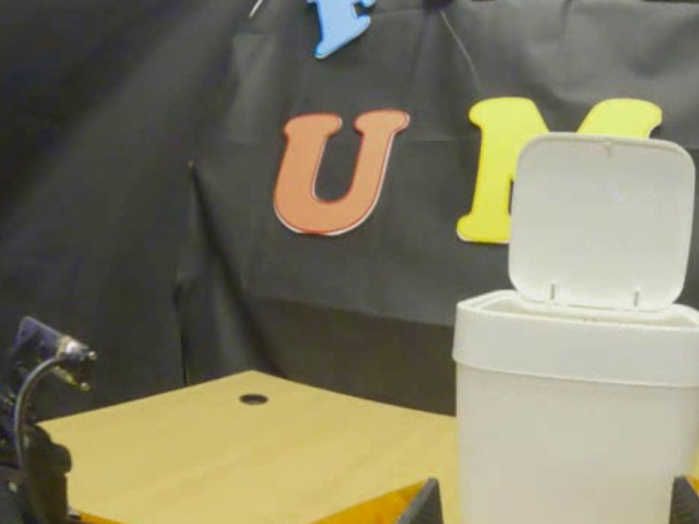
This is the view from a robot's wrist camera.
1. Looking at this photo, what's the depth of the point at (x=190, y=324) (mm)? No need to be exact.
1168 mm.
2. Do you think the point at (x=270, y=192) or the point at (x=370, y=316) is closer to the camera?
The point at (x=370, y=316).
3. Tell me the distance from the viewpoint to the point at (x=505, y=352). Use mm. No need to be exact.
314 mm.
4. How much distance lies between the point at (x=370, y=316) and the point at (x=190, y=324), point to point (mm)? No need to be exact.
533 mm.
5. What is the depth value of the point at (x=175, y=364) (mm)? No need to be exact.
1165 mm.
